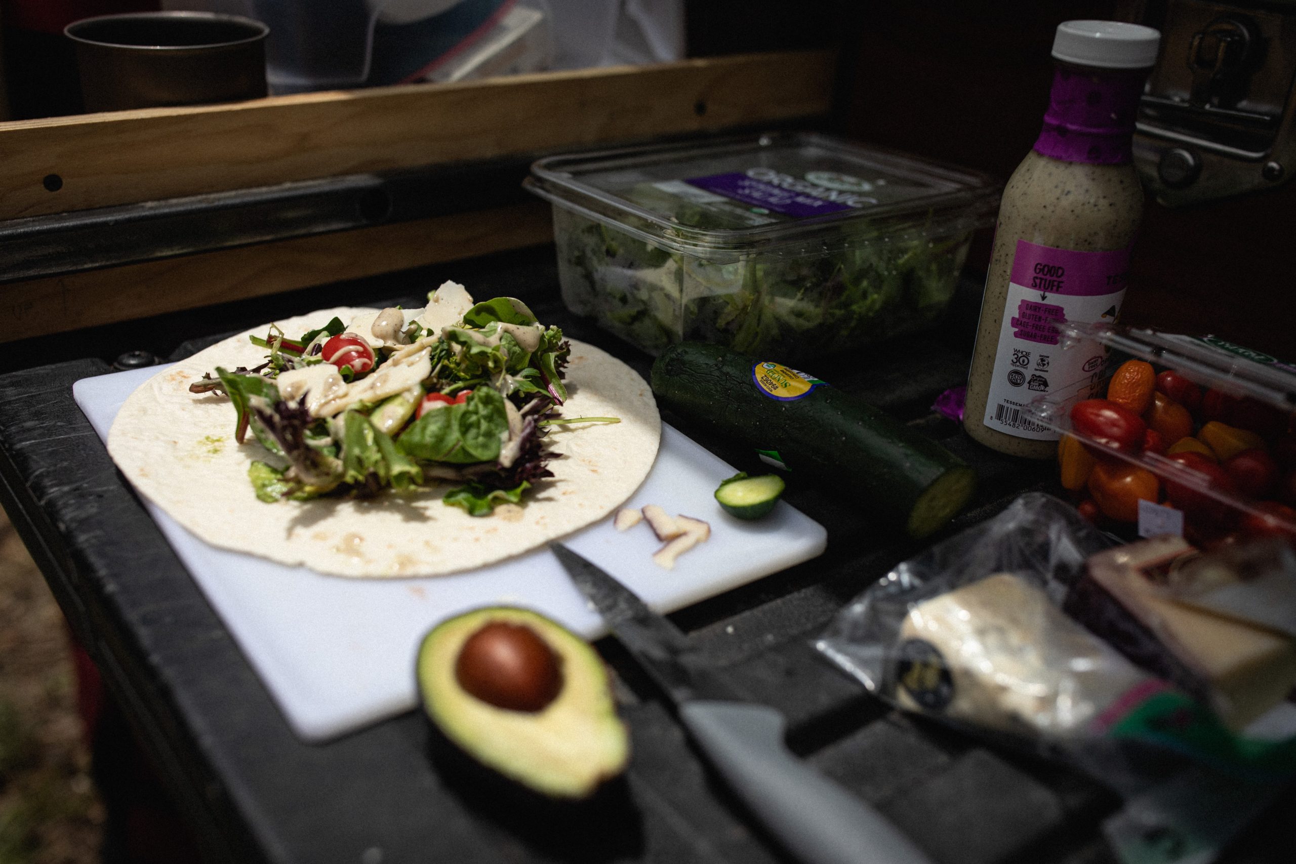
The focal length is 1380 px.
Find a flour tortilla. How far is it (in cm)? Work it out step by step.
Position in the image: (388, 522)
Edge pixels: (123, 471), (644, 476)
Apparent size = √((644 − 123)² + (476 − 471)²) = 521 px
True size ≈ 22.8 cm
Distance = focal length × true size / apparent size = 1380 × 22.8 / 521 = 60.4 cm
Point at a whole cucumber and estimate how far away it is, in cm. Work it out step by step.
Position in the image: (815, 433)
Edge pixels: (657, 358), (966, 503)
Apparent size = √((966 − 657)² + (503 − 358)²) = 341 px
True size ≈ 15.3 cm
Distance = focal length × true size / apparent size = 1380 × 15.3 / 341 = 61.9 cm
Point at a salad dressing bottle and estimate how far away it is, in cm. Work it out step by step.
Position in the image: (1060, 235)
Edge pixels: (1006, 452), (1119, 25)
Apparent size = √((1119 − 1006)² + (452 − 25)²) = 442 px
True size ≈ 19.4 cm
Distance = focal length × true size / apparent size = 1380 × 19.4 / 442 = 60.6 cm
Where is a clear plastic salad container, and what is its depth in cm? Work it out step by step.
Position in the image: (760, 242)
Edge pixels: (558, 239), (989, 223)
Apparent size = √((989 − 558)² + (239 − 223)²) = 431 px
True size ≈ 23.3 cm
Distance = focal length × true size / apparent size = 1380 × 23.3 / 431 = 74.6 cm
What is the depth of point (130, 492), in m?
0.610
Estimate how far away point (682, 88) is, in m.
0.929
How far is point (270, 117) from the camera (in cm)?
76.9
